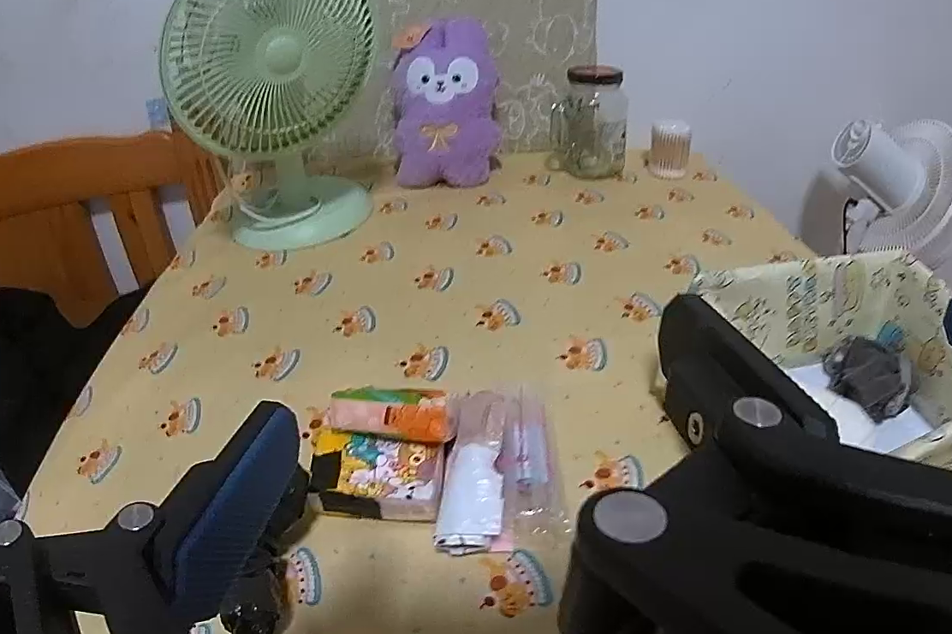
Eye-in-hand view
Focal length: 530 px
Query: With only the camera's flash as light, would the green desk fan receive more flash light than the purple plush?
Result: yes
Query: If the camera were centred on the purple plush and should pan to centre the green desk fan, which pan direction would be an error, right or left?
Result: right
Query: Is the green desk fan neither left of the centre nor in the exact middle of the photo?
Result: no
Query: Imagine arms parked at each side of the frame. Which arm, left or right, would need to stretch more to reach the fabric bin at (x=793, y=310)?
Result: left
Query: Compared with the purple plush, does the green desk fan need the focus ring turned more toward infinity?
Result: no
